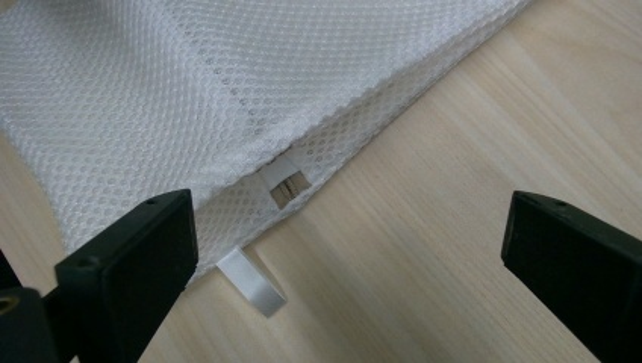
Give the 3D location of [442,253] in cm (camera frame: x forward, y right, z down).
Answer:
(13.3, 4.9, 2.9)

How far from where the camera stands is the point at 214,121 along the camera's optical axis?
0.413 feet

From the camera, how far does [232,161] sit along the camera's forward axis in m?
0.113

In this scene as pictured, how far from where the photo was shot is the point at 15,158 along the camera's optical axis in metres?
0.156

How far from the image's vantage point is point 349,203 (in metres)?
0.139

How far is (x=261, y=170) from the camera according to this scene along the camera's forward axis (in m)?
0.127

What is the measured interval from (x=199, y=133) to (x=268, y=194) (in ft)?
0.116

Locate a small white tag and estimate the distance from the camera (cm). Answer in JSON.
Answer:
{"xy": [286, 182], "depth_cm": 13.3}

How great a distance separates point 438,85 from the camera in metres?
0.146

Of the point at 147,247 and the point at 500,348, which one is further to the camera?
the point at 500,348

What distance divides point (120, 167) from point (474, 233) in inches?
5.57

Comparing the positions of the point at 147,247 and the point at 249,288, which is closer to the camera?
the point at 147,247

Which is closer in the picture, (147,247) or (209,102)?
(147,247)

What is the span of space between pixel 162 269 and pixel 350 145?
88 mm

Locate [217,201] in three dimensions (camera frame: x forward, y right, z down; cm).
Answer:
(12.3, -3.9, 0.8)

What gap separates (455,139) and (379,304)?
0.249 ft

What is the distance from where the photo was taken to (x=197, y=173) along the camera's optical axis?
0.114 m

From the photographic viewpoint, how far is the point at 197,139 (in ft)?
0.411
